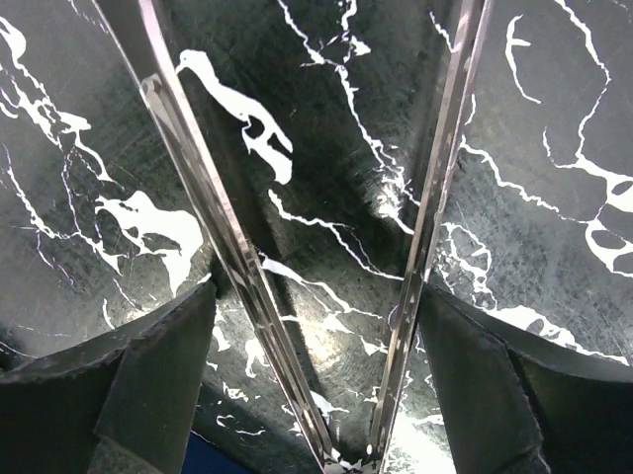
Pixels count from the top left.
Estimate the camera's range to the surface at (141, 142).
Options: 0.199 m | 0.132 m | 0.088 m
0.132 m
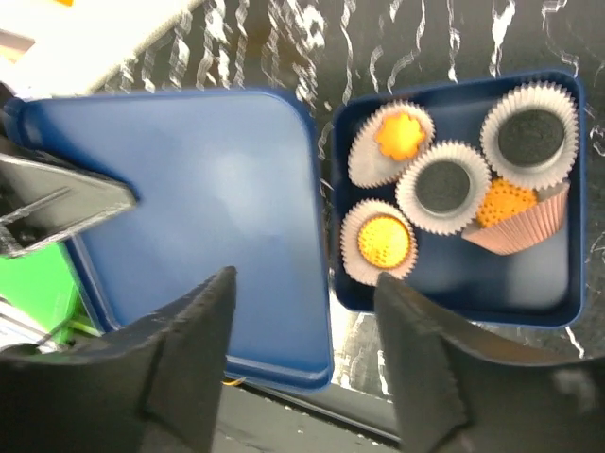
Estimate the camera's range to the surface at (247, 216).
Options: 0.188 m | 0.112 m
0.188 m
